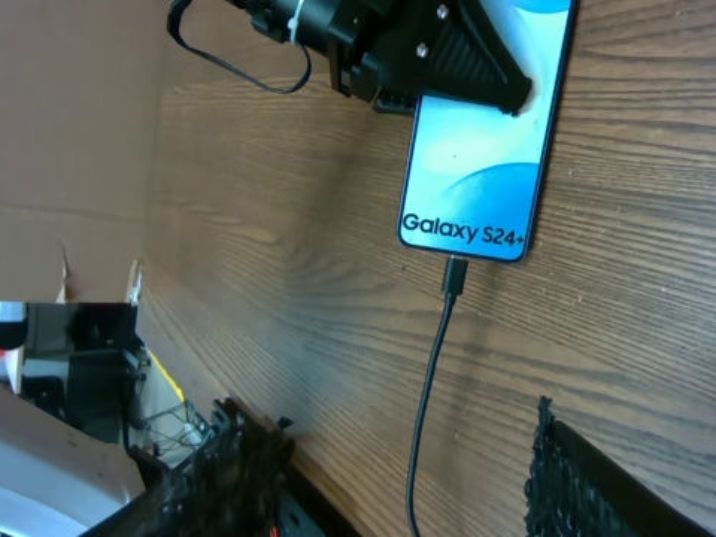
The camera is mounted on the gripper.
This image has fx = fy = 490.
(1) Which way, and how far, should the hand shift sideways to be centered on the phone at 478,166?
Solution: right by 39 mm
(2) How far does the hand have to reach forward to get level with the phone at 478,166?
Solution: 214 mm
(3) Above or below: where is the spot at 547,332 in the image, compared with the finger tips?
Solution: above
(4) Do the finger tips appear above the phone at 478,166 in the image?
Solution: no
